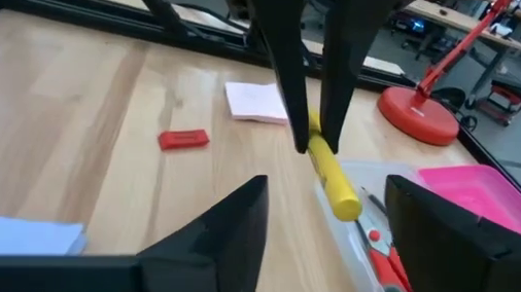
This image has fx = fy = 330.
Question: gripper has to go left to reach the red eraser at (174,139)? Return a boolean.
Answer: True

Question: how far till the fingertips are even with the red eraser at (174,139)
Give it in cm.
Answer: 22.2 cm.

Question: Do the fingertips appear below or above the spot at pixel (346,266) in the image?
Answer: Above.

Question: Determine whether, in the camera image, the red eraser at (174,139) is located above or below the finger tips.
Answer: Above.

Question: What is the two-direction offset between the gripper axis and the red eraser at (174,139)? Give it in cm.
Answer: Left by 13.4 cm; down by 7.5 cm.

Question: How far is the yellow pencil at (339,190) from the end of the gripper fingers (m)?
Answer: 0.004 m.

